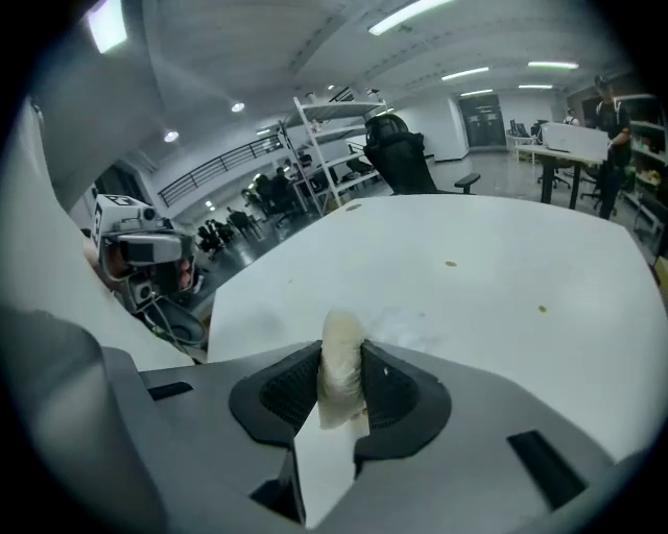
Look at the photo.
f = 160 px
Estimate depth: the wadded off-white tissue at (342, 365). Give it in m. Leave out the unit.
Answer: 0.085
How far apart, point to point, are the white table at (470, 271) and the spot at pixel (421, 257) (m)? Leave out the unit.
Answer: 0.068
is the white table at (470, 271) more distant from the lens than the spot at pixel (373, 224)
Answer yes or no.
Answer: No.
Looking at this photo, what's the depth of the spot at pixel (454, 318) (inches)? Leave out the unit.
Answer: 4.8
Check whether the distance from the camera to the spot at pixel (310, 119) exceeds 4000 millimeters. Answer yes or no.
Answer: No.
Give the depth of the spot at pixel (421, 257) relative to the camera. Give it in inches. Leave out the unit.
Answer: 8.1
